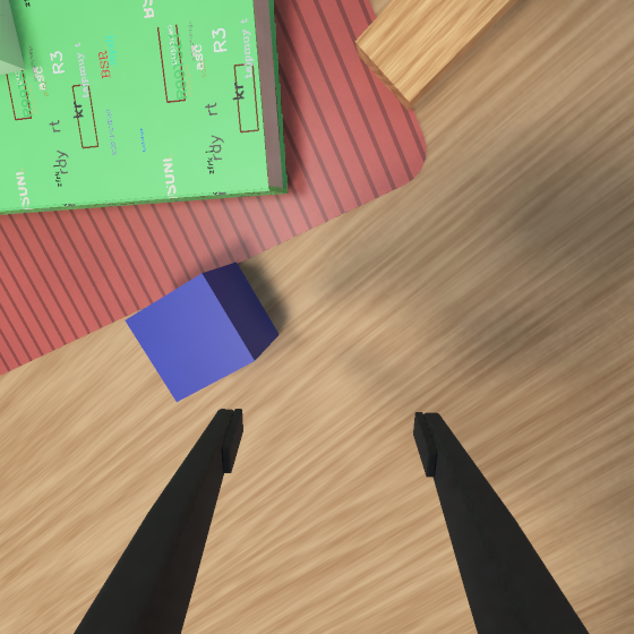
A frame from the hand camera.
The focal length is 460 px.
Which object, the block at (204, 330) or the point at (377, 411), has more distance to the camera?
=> The point at (377, 411)
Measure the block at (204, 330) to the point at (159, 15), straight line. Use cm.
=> 12.1 cm
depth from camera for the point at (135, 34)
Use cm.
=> 17.7 cm
